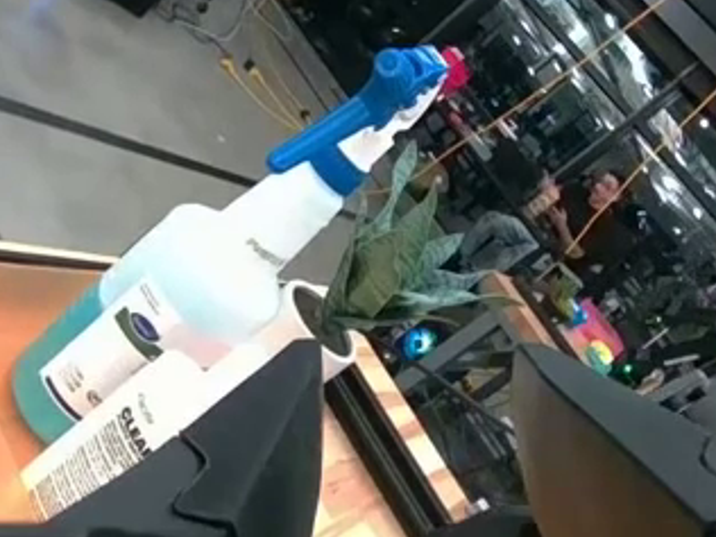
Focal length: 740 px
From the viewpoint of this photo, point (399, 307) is 65.2 cm away.
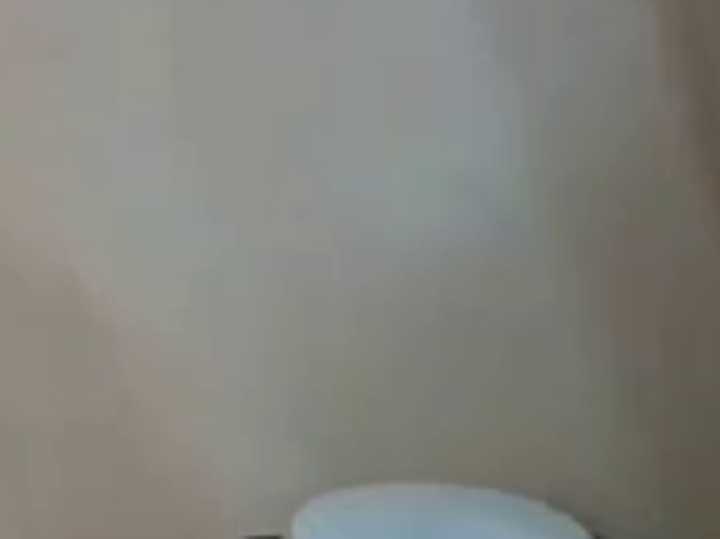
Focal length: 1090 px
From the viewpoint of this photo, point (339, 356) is 11.6 cm away.
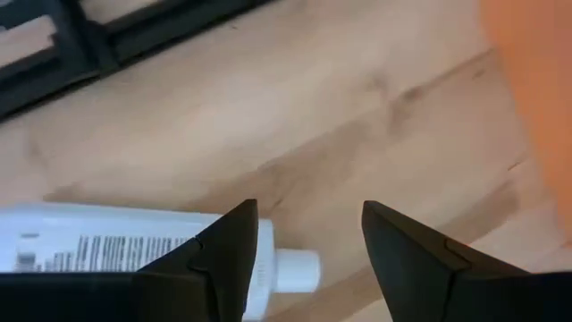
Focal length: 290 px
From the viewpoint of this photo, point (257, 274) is 17.0 cm away.
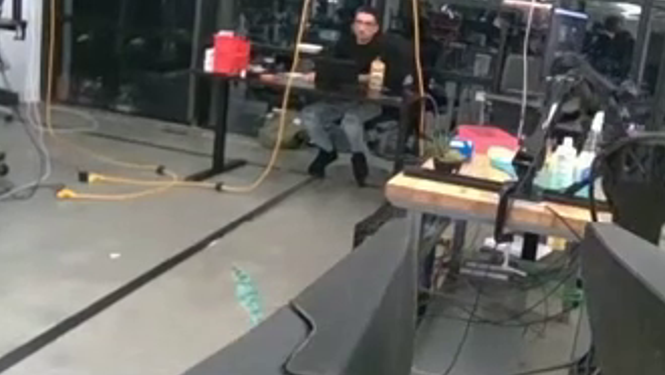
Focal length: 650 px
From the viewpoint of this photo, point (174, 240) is 375.9 cm away.
